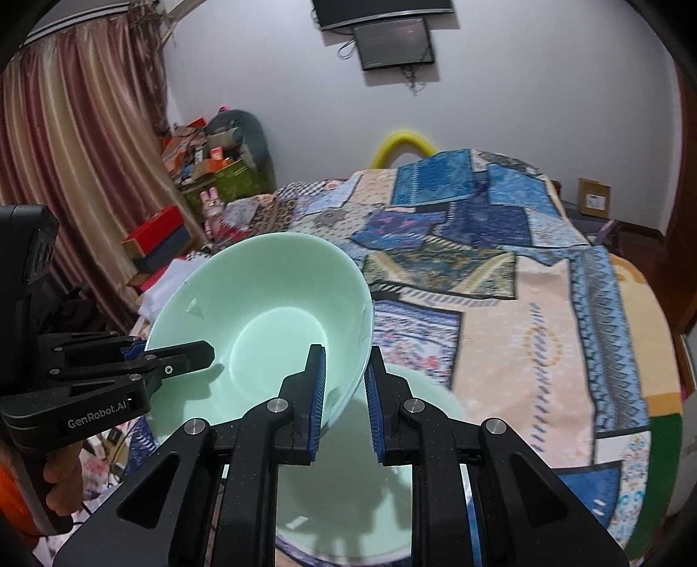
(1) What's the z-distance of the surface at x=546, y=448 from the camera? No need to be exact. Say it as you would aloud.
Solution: sixteen centimetres
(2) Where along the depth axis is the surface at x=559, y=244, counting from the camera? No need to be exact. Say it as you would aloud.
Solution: thirty-nine centimetres
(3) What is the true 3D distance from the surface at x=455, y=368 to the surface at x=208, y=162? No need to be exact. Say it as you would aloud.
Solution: one hundred sixty-three centimetres
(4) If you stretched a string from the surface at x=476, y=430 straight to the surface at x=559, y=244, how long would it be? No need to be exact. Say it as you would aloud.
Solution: fifty-two centimetres
